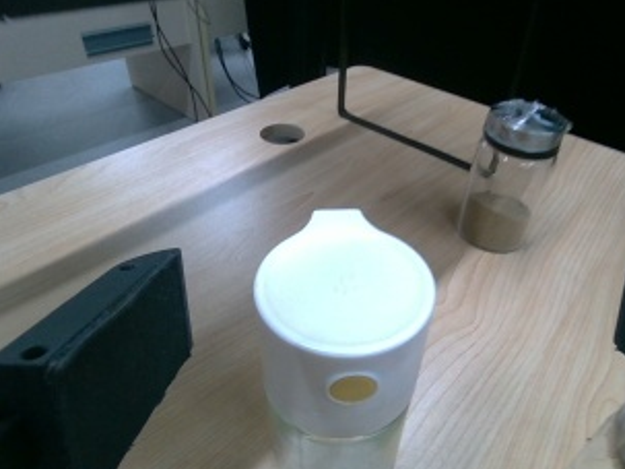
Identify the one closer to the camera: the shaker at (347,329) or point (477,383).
The shaker at (347,329) is closest.
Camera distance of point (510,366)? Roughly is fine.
29 centimeters from the camera.
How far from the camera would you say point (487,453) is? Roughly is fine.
Depth: 25 centimeters.
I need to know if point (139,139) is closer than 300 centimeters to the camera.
Yes
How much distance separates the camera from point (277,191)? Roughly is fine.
Estimated at 45 centimeters.
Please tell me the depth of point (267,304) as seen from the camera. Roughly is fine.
About 16 centimeters from the camera.
